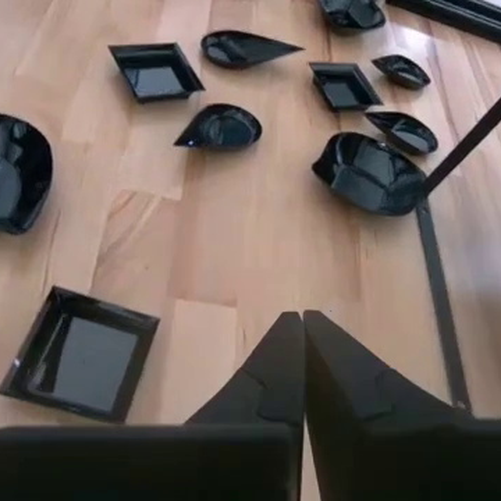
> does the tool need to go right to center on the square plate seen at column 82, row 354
no
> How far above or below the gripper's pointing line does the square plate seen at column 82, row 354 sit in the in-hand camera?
8.1cm down
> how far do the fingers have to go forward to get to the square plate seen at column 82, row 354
11.5cm
